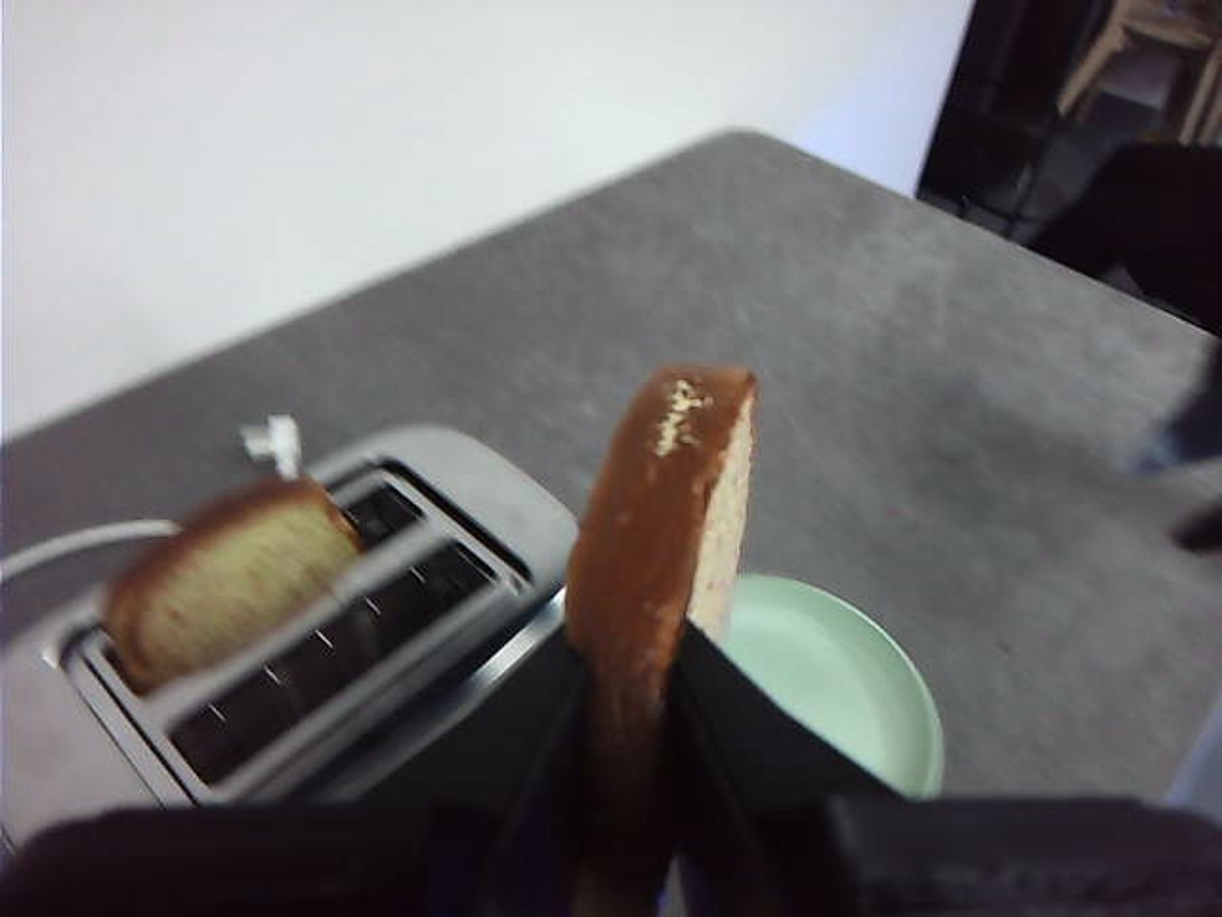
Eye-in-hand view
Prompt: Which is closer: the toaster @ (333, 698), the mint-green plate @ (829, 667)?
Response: The toaster

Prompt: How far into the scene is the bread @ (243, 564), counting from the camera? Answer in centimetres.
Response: Approx. 36.6 centimetres

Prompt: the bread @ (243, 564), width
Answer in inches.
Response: Approx. 2.2 inches

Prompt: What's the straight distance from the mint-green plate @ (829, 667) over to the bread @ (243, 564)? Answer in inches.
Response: Approx. 14.7 inches

